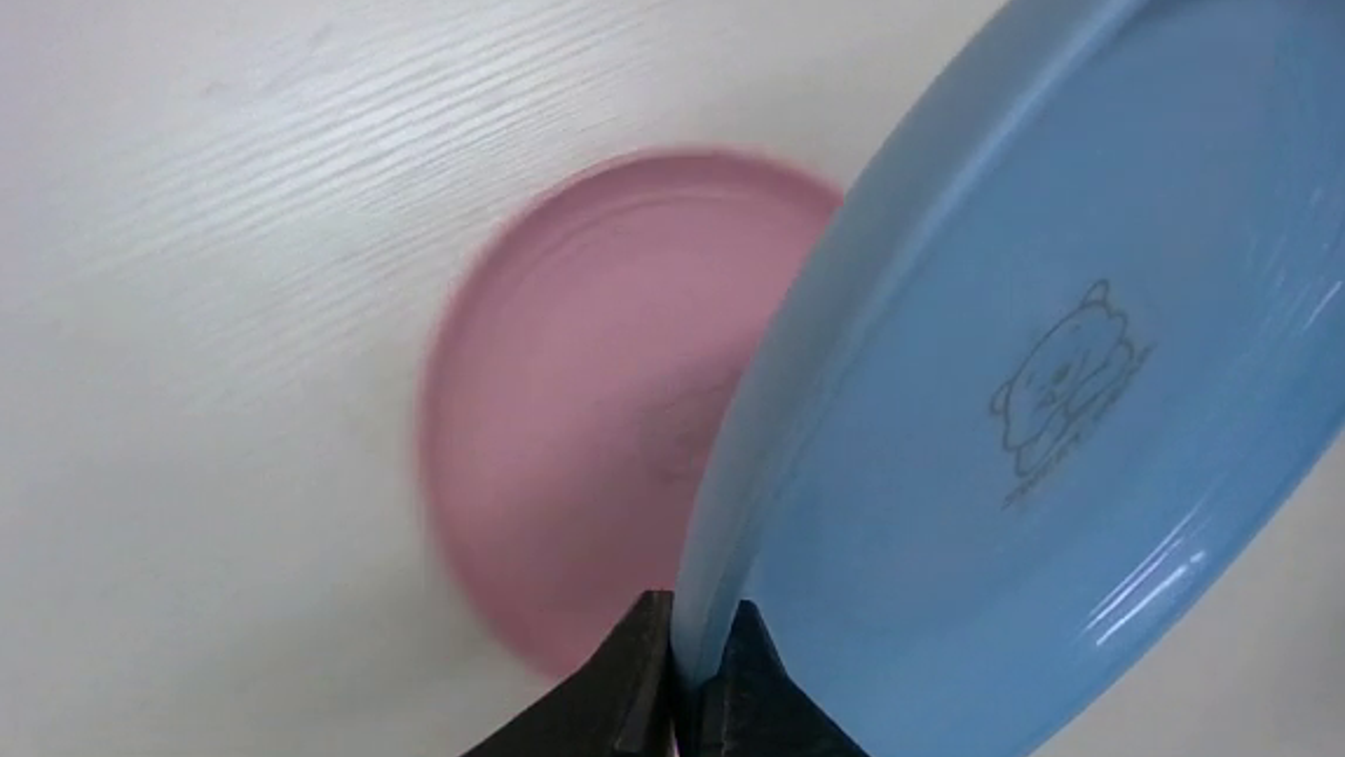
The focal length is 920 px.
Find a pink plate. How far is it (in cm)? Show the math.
Location: (601, 331)
Endpoints: (485, 618), (690, 150)
Apparent size = √((690 − 485)² + (618 − 150)²) = 511 px
True size ≈ 18.1 cm
Depth = focal length × true size / apparent size = 920 × 18.1 / 511 = 32.6 cm
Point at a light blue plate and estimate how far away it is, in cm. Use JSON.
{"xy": [1137, 254], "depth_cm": 16.2}
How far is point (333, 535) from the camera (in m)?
0.312
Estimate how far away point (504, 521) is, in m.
0.328
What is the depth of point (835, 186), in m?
0.341
